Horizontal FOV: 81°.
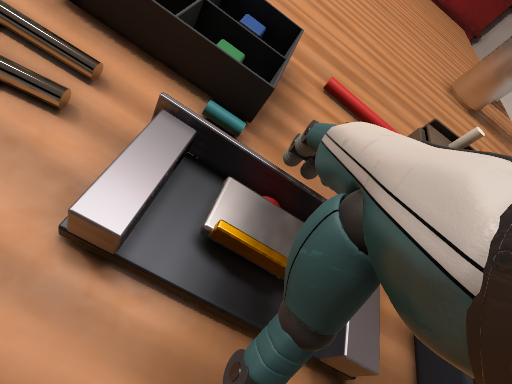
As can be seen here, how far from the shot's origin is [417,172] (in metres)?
0.07

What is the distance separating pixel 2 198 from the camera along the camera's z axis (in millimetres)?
171

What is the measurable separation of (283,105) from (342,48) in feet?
0.94

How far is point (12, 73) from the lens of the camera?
7.75 inches

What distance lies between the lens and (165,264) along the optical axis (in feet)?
0.61

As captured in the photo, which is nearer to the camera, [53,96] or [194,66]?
[53,96]

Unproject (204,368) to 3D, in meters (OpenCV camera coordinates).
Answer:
(-0.031, 0.105, 0.178)

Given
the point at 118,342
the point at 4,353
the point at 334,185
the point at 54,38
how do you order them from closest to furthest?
the point at 334,185
the point at 4,353
the point at 118,342
the point at 54,38

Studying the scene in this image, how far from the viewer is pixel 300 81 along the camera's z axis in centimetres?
41.5

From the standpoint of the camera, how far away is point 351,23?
0.67m

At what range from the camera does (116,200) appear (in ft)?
0.54

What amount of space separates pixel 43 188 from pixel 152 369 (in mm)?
126

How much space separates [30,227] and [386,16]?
3.323ft

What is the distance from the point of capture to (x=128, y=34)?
0.28 meters

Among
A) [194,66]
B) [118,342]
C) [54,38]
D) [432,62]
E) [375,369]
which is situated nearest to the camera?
[118,342]

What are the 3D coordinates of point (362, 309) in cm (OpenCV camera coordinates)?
(7.5, 8.3, 21.1)

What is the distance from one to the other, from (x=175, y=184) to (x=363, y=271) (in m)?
0.16

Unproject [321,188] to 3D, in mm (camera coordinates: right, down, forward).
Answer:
(70, -4, 319)

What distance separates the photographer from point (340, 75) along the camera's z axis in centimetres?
49.3

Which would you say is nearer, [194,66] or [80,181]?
[80,181]

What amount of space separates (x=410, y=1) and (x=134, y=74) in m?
1.36

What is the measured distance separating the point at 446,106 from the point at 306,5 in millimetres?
408

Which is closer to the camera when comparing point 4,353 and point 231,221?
point 4,353
